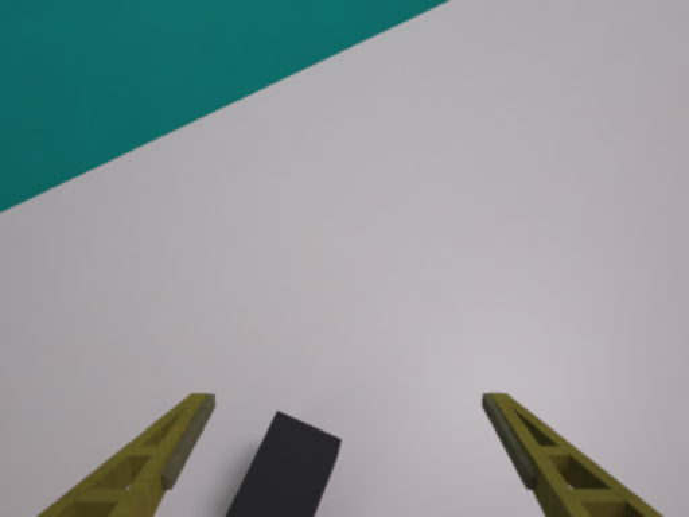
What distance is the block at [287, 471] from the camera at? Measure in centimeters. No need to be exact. 19
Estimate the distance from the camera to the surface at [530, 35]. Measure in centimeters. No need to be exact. 43
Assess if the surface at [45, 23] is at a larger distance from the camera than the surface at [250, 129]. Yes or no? Yes
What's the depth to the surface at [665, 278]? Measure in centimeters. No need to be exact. 30
